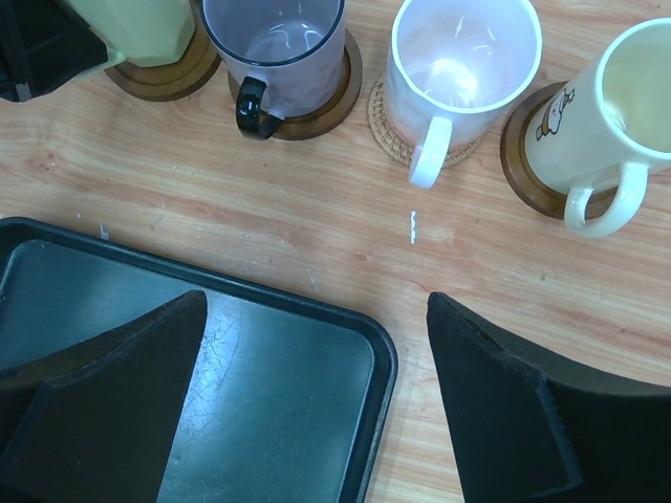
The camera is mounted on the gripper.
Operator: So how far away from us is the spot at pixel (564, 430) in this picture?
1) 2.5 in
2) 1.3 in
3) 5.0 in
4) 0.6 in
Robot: 1
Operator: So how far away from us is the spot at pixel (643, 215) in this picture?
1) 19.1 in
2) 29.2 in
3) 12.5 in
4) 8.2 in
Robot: 3
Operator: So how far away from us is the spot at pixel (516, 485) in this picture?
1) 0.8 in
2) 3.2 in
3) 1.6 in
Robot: 2
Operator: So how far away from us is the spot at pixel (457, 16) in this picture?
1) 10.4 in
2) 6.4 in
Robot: 1
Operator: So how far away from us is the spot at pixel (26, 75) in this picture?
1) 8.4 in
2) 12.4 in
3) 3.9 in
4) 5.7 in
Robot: 1
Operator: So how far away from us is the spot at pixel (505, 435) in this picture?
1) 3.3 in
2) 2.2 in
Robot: 1
